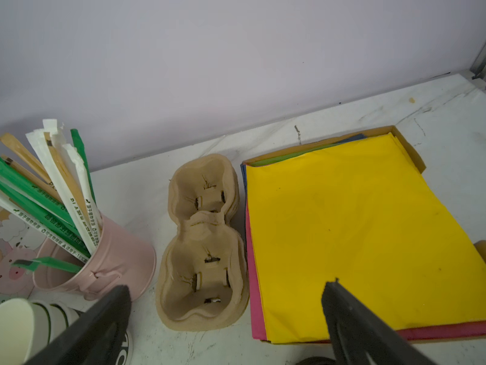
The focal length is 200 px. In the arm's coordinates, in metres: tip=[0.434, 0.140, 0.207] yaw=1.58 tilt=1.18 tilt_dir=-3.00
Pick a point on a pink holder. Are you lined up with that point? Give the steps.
Pink holder: at (123, 260)
Spot straight below the gripper: (268, 328)
Gap right in the picture ≈ -0.176 m
Gap up in the picture ≈ 0.072 m
Picture right, in the arm's axes = (cos(yaw), sin(yaw)) = (cos(1.58), sin(1.58)) = (-0.009, 1.000)
Picture up, in the arm's axes = (-sin(yaw), cos(yaw)) = (-1.000, -0.009)
Move = gap right × picture right + gap up × picture up = -0.176 × (-0.009, 1.000) + 0.072 × (-1.000, -0.009) = (-0.070, -0.177) m
Goal = tip + move = (0.434, 0.140) + (-0.070, -0.177) = (0.364, -0.037) m
Length of the move = √((-0.070)² + (-0.177)²) = 0.190 m
Lined up (within 0.02 m)? 0.190 ≥ 0.02, so no
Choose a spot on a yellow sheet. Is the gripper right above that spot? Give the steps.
Yellow sheet: at (350, 218)
Spot straight below the gripper: (268, 328)
Gap right in the picture ≈ 0.101 m
Gap up in the picture ≈ 0.093 m
Picture right, in the arm's axes = (cos(yaw), sin(yaw)) = (cos(1.58), sin(1.58)) = (-0.009, 1.000)
Picture up, in the arm's axes = (-sin(yaw), cos(yaw)) = (-1.000, -0.009)
Move = gap right × picture right + gap up × picture up = 0.101 × (-0.009, 1.000) + 0.093 × (-1.000, -0.009) = (-0.094, 0.100) m
Goal = tip + move = (0.434, 0.140) + (-0.094, 0.100) = (0.340, 0.240) m
Length of the move = √((-0.094)² + 0.100²) = 0.137 m
Lined up (within 0.02 m)? 0.137 ≥ 0.02, so no
